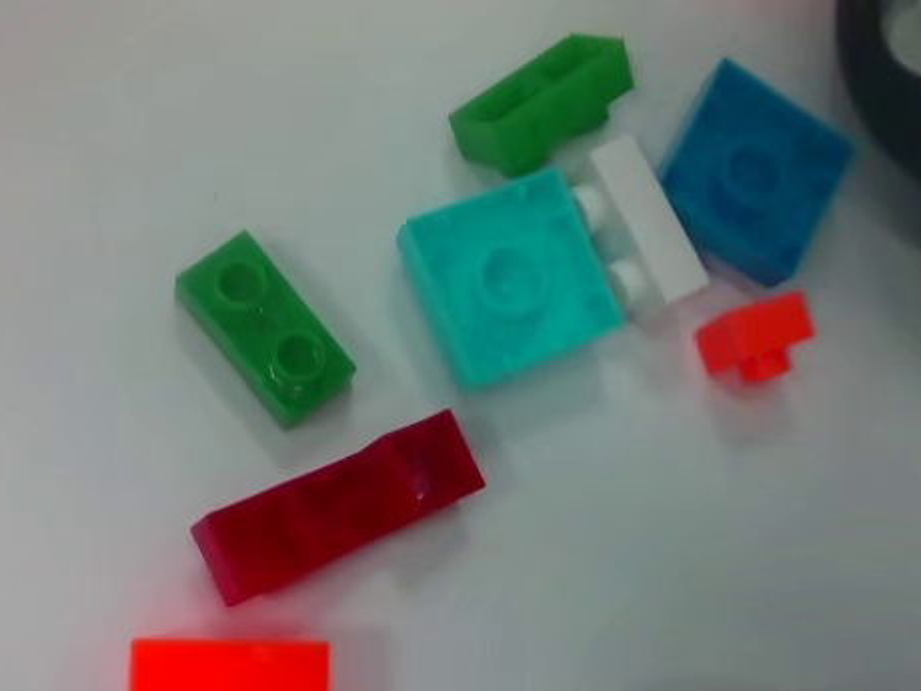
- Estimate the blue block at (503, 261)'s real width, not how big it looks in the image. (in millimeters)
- I'd estimate 33 mm.
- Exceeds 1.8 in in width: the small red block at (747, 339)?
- no
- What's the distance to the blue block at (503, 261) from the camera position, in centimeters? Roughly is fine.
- It's about 22 cm away.
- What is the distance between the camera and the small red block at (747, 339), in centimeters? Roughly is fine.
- Looks like 22 cm.
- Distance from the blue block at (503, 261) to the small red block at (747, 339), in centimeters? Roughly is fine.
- It's about 5 cm.
